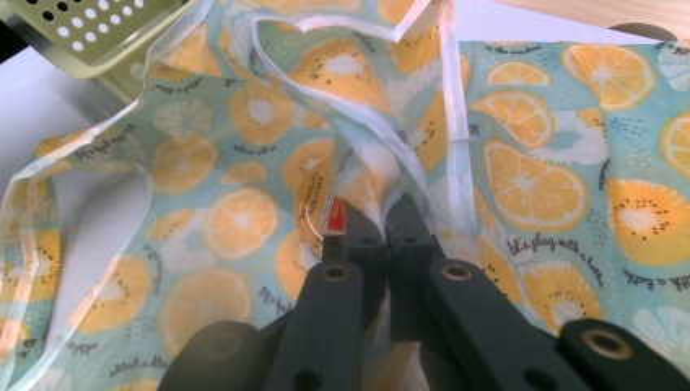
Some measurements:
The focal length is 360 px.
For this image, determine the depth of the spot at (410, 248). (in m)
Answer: Its depth is about 0.080 m.
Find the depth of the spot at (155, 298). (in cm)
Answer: The spot at (155, 298) sits about 20.4 cm away.
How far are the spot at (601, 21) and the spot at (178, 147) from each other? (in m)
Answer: Estimated: 0.334 m.
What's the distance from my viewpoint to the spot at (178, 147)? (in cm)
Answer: Looks like 24.9 cm.
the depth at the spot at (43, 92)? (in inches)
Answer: Roughly 14.1 in from the viewpoint.
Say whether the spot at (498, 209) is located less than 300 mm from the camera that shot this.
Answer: Yep.
